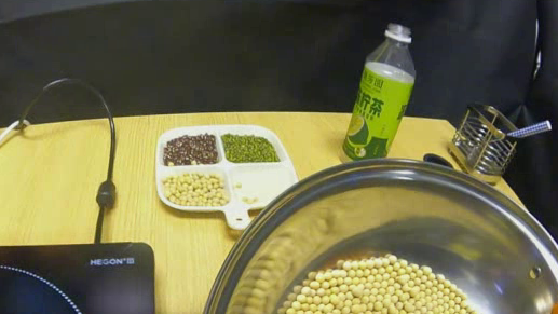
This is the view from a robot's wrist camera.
What distance separates the spot at [139, 299] from the camera? Tell me briefly.

Approximately 19.0 cm.

the spot at [188, 240] vs the spot at [90, 158], which is further away
Tell me briefly.

Looks like the spot at [90, 158].

Between the spot at [188, 240] and the spot at [139, 299], what's the distance? Answer in a sentence.

The distance is about 11.2 cm.

what is distance of the spot at [409, 244] to the camera
Tell me briefly.

Around 25.2 cm.

Estimate how far the spot at [143, 120] lies from the spot at [409, 244] in the physical scene. Tell me briefly.

Roughly 40.0 cm.

camera to the spot at [270, 173] distance pls
Tell me briefly.

Maybe 38.9 cm.

Say the depth of the spot at [143, 120]. Answer in a sentence.

I'd say 47.6 cm.

Let me check the distance from the spot at [270, 173] to the spot at [26, 190]. Tell me briefly.

Roughly 28.5 cm.

